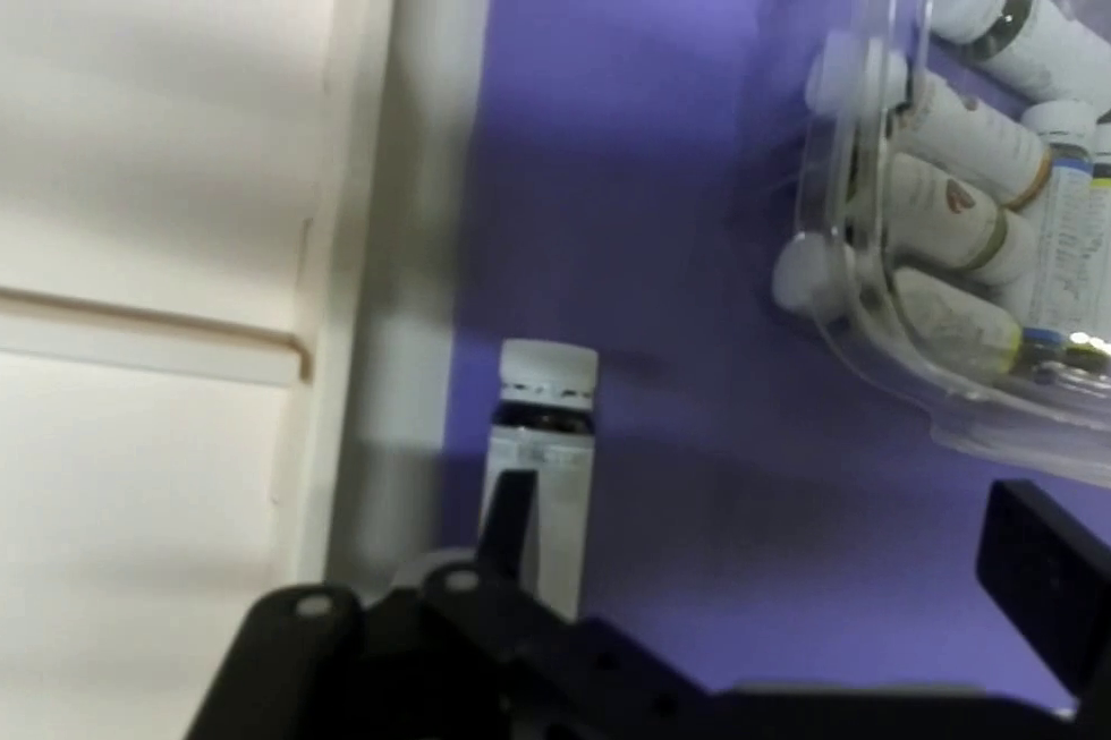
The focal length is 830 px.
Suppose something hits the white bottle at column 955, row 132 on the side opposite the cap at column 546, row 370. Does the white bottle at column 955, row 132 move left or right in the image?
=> left
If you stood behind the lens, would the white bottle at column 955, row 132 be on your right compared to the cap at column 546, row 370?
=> yes
